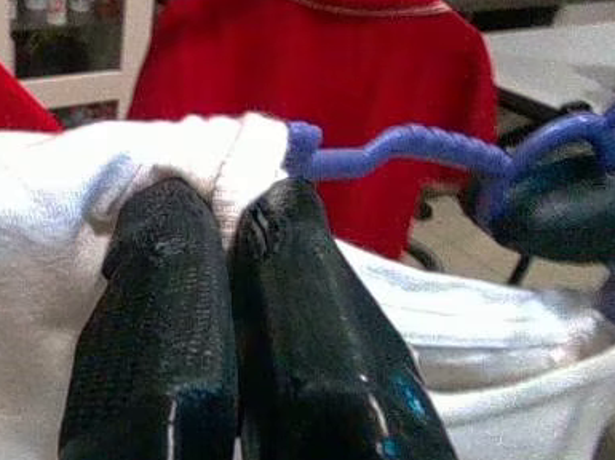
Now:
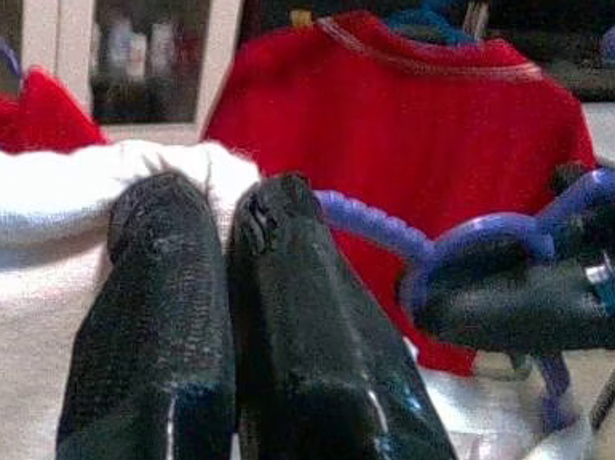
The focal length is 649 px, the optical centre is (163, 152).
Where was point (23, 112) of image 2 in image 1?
out of view
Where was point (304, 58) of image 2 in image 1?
[230, 5]
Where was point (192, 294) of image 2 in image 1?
on the gripper
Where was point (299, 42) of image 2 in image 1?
out of view
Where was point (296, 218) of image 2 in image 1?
on the gripper
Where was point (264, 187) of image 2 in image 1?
on the gripper
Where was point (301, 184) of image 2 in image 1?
on the gripper
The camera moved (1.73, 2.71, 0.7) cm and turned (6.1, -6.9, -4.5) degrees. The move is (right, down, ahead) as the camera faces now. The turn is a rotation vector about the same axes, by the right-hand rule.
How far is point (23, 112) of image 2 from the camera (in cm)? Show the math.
Match in image 1: out of view, so can't triangulate
Depth: about 45.5 cm
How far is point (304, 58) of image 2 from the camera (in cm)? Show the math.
Match in image 1: (230, 5)
Lens distortion: small
Corrected for the turn = (230, 5) rotated by (-6.1, 6.9, 4.5) degrees = (317, 83)
Parallax in y = 83 - 58 = 25 px
Pixels from centre = 83 - 152 = -69 px
Depth = (focal length * move down - pixels from centre * move ahead) / parallax = (649 * 2.71 - (-69) * 0.7) / 25 = (1758.79 - (-48.3)) / 25 = 1807.09 / 25 = 72.3 cm
